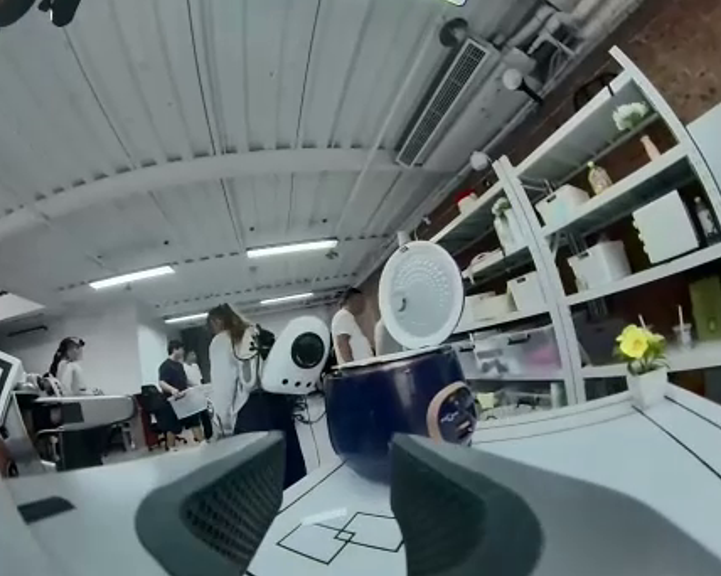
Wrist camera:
I need to know which is nearer the camera, the spot at pixel (440, 438) or the spot at pixel (273, 209). the spot at pixel (440, 438)
I need to know which is nearer the camera, the cooker at (398, 405) or the spot at pixel (391, 201). the cooker at (398, 405)
I need to know which is nearer the camera, the spot at pixel (342, 191) or the spot at pixel (374, 400). the spot at pixel (374, 400)
I need to know which is nearer the camera, the spot at pixel (172, 428) or the spot at pixel (465, 122). the spot at pixel (465, 122)
